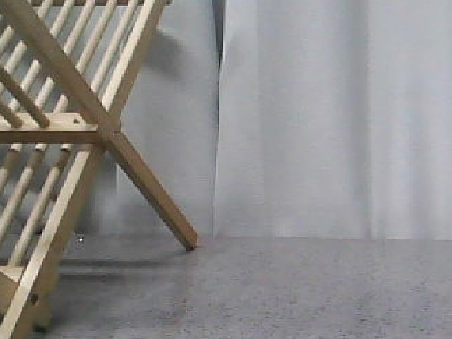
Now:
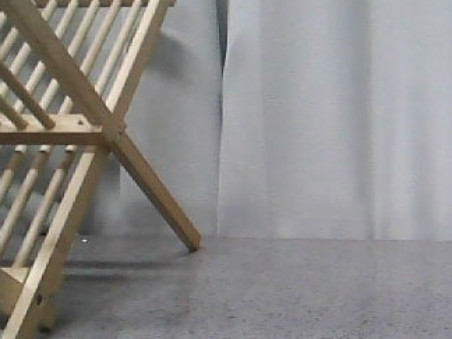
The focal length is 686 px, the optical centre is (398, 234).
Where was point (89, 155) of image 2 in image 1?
[85, 154]
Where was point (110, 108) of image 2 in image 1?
[106, 106]
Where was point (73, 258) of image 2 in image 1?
[68, 257]
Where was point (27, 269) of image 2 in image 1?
[22, 269]
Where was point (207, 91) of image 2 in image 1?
[203, 89]
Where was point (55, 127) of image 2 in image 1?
[50, 126]
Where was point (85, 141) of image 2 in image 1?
[81, 140]
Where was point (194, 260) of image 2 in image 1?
[191, 259]
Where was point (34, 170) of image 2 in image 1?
[29, 169]
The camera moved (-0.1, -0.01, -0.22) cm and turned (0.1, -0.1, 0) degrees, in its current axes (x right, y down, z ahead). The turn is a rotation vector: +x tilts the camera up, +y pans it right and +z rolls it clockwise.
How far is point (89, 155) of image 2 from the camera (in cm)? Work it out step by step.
Same point in image 1: (85, 154)
Lens distortion: small
Without the rotation = (85, 154) rotated by (-0.1, 0.1, 0) degrees = (87, 155)
Parallax in x = 87 − 89 = -2 px, too small to triangulate
Estimated depth ≈ 54.2 cm
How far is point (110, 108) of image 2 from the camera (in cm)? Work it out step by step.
Same point in image 1: (106, 106)
Lens distortion: small
Without the rotation = (106, 106) rotated by (-0.1, 0.1, 0) degrees = (108, 107)
Parallax in x = 108 − 110 = -2 px, too small to triangulate
Estimated depth ≈ 56.5 cm
